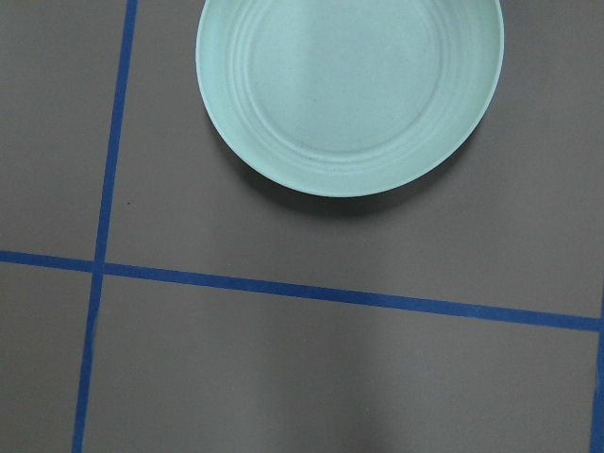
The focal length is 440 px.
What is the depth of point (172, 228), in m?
0.369
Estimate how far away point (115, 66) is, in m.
0.382
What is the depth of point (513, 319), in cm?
32.9
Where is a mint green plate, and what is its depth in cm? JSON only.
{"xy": [343, 98], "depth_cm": 34.9}
